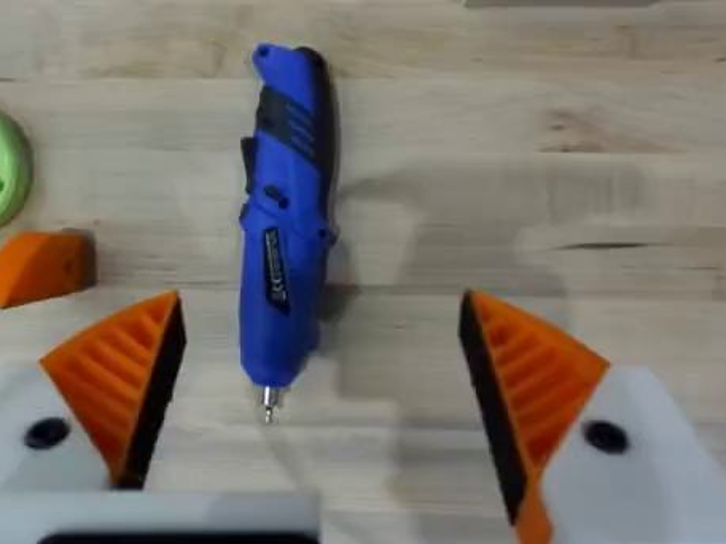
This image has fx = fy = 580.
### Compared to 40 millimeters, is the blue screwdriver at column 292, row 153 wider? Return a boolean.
true

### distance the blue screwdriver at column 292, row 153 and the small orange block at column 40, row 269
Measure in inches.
approx 6.2 inches

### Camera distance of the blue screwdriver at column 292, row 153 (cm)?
The blue screwdriver at column 292, row 153 sits about 33.5 centimeters away.

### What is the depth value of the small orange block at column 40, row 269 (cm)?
Depth: 32.9 centimeters.

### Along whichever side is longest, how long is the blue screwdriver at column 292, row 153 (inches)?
Around 7.8 inches, longest side.

